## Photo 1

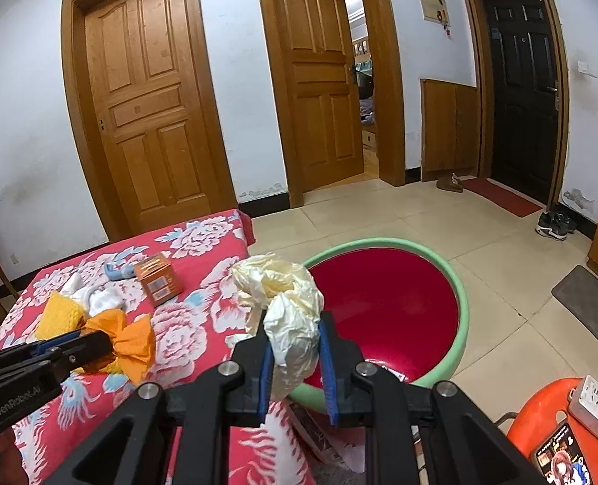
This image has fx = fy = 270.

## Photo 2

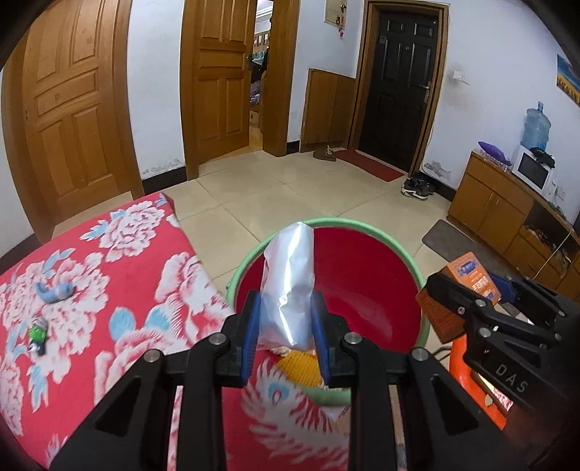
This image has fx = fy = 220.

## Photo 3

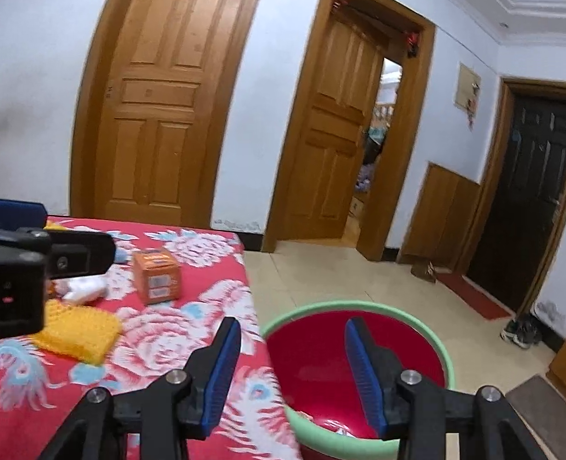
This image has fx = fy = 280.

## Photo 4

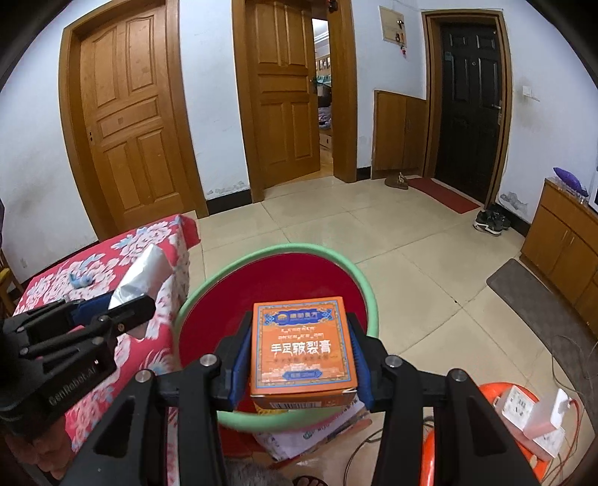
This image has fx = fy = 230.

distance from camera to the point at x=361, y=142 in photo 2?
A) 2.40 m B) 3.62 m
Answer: A
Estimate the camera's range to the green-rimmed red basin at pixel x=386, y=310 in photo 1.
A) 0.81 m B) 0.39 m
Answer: B
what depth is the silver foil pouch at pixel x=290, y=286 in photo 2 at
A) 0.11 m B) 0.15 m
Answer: A
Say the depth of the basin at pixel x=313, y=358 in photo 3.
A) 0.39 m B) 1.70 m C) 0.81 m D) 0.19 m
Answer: A
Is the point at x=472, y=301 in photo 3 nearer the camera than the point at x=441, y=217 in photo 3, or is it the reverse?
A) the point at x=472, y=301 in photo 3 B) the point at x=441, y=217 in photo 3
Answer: A
